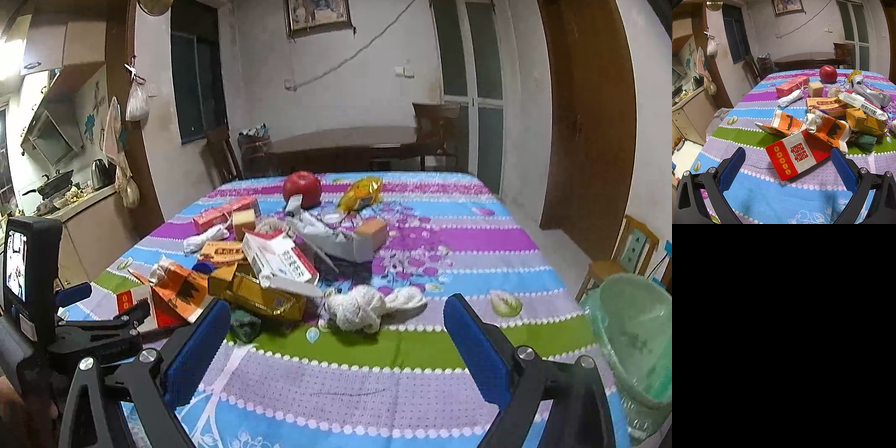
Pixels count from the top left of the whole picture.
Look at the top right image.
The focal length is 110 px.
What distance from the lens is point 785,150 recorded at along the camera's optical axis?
0.495ft

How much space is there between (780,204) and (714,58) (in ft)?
4.980

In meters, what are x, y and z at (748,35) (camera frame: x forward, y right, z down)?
(1.854, -0.825, -1.758)

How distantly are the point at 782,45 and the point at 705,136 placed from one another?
87.11 inches

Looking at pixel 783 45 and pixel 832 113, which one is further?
pixel 783 45

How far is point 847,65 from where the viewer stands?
1.661 metres

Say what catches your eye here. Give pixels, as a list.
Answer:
- kitchen counter (686,98)
- floor (685,155)

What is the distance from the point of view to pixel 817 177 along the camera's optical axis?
0.431 feet

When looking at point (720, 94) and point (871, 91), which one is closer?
point (871, 91)

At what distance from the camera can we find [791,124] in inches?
8.99

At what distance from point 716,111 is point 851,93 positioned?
173.0 centimetres

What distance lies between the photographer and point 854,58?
5.576 ft

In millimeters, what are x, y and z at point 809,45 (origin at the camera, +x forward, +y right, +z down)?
(1810, 511, -1375)

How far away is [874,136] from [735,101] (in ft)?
5.327

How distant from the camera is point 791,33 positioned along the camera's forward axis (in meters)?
1.731

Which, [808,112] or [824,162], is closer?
[824,162]

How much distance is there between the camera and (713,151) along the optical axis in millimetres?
211

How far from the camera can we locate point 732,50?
1404 mm
